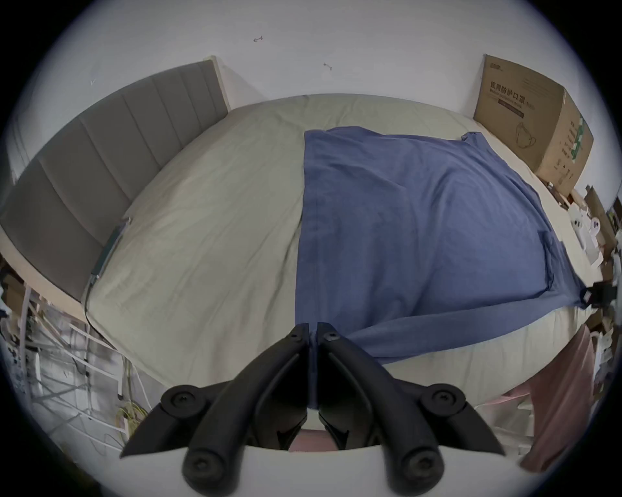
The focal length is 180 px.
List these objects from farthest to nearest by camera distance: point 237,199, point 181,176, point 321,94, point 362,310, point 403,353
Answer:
point 321,94 > point 181,176 > point 237,199 > point 362,310 > point 403,353

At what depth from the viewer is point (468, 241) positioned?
18.5cm

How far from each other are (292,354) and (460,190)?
1.162 feet

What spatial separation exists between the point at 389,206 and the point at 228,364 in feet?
0.854

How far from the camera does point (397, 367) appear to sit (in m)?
0.131

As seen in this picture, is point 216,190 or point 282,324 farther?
point 216,190

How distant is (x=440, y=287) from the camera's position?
6.29 inches

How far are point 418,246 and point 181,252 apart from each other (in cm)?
31.1

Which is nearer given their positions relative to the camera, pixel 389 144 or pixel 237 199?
pixel 237 199

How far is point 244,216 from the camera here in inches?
9.73

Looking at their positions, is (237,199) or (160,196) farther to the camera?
(160,196)

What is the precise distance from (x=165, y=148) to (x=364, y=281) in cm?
74.1

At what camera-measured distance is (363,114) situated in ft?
1.567

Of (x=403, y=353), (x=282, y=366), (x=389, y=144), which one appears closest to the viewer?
(x=282, y=366)

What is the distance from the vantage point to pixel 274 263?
0.652 feet

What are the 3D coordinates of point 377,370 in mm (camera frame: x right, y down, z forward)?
(26, 48, 60)

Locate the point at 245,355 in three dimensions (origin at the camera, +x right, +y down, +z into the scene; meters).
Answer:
(-0.061, 0.099, 0.146)

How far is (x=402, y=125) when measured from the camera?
1.369 feet

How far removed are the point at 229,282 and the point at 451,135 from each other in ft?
2.289

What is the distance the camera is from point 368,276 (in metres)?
0.177

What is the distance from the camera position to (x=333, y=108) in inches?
20.84

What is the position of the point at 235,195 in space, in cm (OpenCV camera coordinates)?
(-12.5, -8.9, 27.9)

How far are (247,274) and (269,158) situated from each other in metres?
0.256
